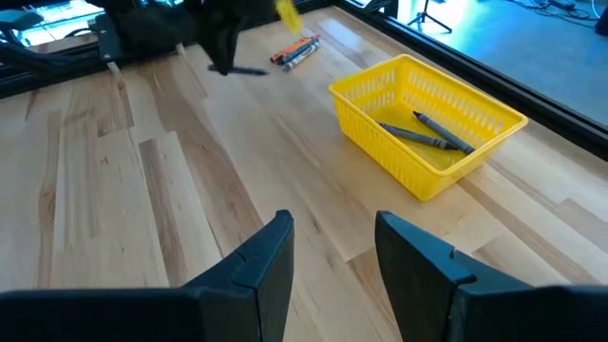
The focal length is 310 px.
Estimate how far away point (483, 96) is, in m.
0.288
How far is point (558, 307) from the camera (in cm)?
3.7
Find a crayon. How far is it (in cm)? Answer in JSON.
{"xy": [463, 146], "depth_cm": 31.3}
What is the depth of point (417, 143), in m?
0.329
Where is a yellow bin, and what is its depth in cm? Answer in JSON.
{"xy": [400, 86], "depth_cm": 36.4}
